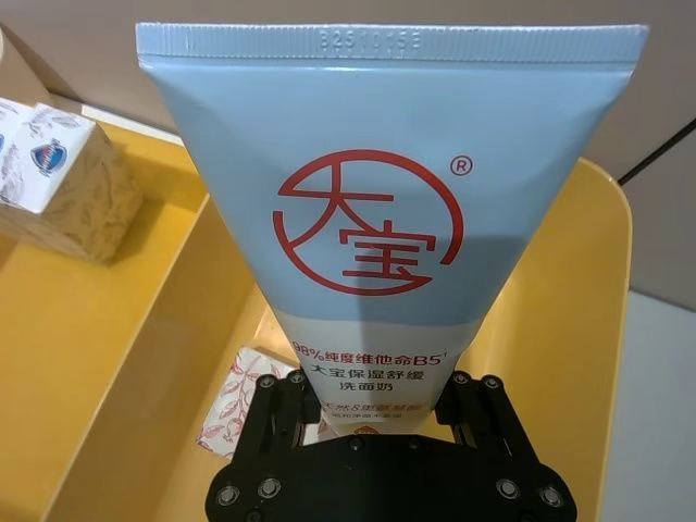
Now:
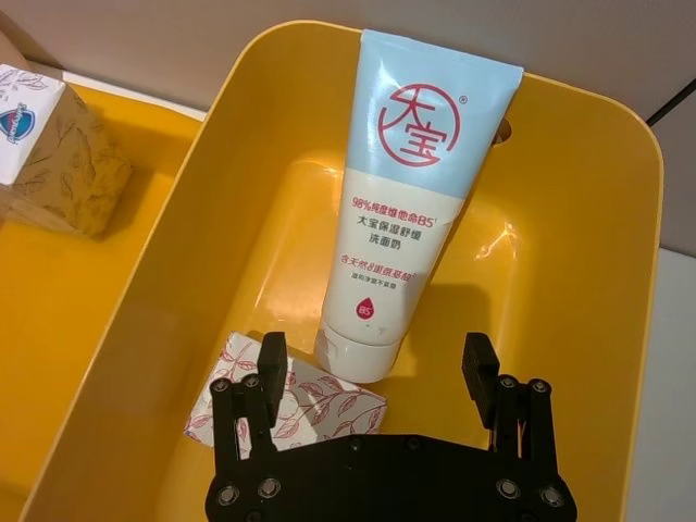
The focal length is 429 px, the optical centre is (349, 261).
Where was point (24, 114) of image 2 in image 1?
[57, 150]
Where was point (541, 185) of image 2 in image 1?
hidden
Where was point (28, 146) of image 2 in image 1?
[58, 178]
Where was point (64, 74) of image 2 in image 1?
[83, 107]
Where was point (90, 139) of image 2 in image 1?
[111, 172]
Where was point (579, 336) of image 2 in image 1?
[559, 371]
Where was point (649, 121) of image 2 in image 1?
[620, 179]
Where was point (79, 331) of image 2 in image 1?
[84, 352]
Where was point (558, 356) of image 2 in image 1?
[540, 388]
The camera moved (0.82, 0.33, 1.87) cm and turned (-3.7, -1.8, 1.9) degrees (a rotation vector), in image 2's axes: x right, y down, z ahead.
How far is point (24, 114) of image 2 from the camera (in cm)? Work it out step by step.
Match in image 1: (57, 150)
Lens distortion: small
With the camera's turn undone = (57, 150) rotated by (3.7, 1.8, -1.9) degrees = (67, 132)
Disparity in x = 67 - 24 = 43 px
Pixels from centre = 67 - 349 = -282 px
Depth = (focal length × move right - pixels from centre × move ahead) / disparity = (429 × 0.82 - (-282) × 1.87) / 43 = (351.78 - (-527.34)) / 43 = 879.12 / 43 = 20.4 cm
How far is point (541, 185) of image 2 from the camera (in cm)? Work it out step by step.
Match in image 1: hidden, so can't triangulate
Depth ≈ 26.4 cm
